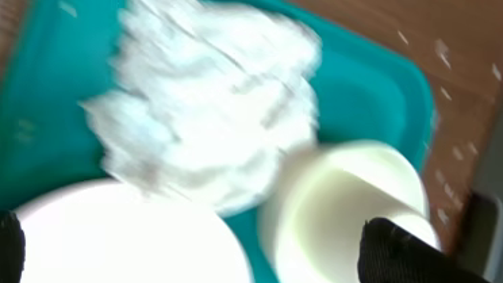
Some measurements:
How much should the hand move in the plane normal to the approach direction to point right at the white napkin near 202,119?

Go 0.6 centimeters right and 6.4 centimeters down.

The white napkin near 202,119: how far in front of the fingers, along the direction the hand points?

Around 15.3 centimeters forward.

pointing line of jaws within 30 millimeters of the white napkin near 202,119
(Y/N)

N

